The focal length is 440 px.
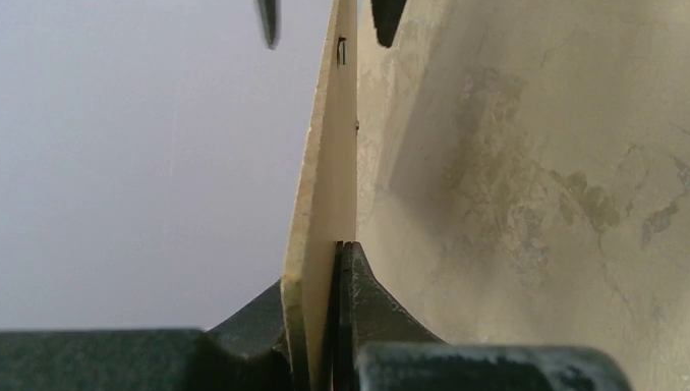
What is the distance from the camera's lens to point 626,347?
0.353 m

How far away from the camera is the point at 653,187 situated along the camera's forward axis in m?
0.335

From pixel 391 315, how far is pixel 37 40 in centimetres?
54.0

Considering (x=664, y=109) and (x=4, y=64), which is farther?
(x=4, y=64)

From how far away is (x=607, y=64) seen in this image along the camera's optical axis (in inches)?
14.19

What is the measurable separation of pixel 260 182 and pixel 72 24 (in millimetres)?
300

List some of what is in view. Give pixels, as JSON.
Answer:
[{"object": "board", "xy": [328, 156]}]

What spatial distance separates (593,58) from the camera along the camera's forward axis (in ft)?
1.213

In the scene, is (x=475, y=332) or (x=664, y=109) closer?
(x=664, y=109)

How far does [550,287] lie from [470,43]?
27.0 centimetres

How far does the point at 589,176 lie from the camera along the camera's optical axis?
0.375 m

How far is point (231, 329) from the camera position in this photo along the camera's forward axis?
0.266 feet

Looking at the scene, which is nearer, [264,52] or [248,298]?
[264,52]

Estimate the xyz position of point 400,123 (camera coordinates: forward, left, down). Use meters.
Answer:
(0.567, -0.073, -0.094)

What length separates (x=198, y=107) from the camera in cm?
57.7

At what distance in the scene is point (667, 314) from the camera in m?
0.329

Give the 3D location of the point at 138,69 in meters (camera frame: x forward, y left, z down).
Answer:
(0.525, 0.248, -0.151)

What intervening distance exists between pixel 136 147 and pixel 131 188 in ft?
0.177
